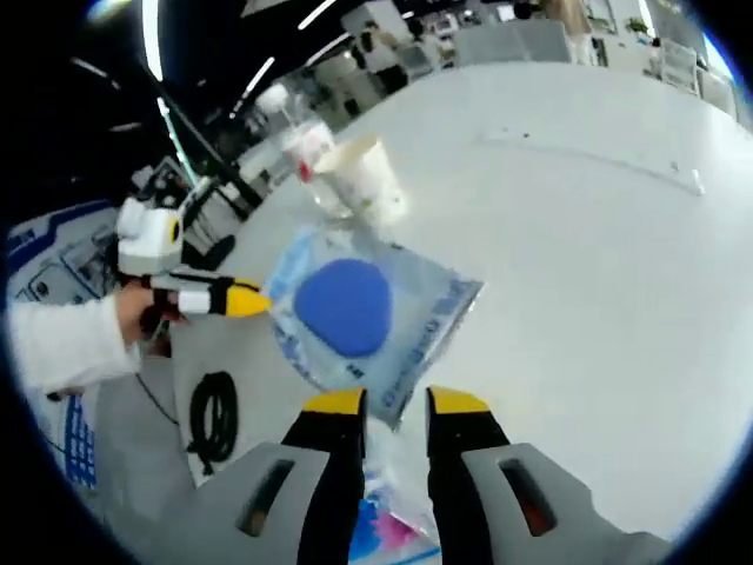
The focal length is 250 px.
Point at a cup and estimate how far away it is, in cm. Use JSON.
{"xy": [354, 167], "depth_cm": 19.0}
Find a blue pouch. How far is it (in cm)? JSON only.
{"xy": [430, 297], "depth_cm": 16.2}
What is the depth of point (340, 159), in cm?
23.2
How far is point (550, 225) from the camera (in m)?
0.162
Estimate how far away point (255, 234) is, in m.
0.418
